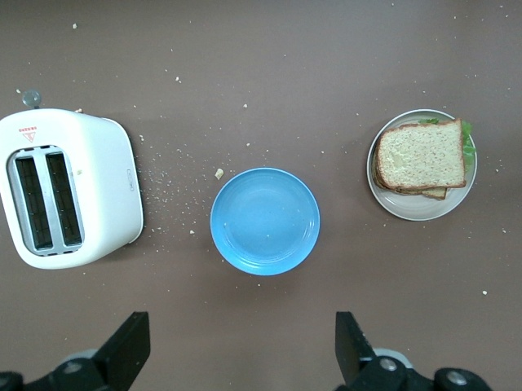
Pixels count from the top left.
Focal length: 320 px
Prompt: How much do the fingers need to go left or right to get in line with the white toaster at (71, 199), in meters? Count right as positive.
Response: -0.267

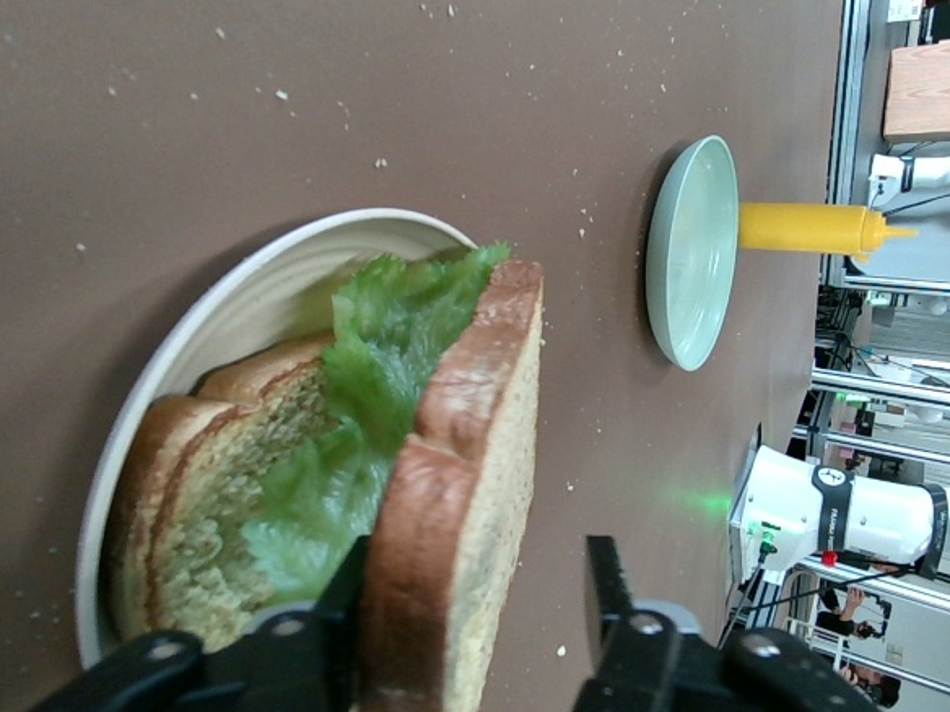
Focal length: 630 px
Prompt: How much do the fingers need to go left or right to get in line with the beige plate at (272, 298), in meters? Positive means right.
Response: -0.069

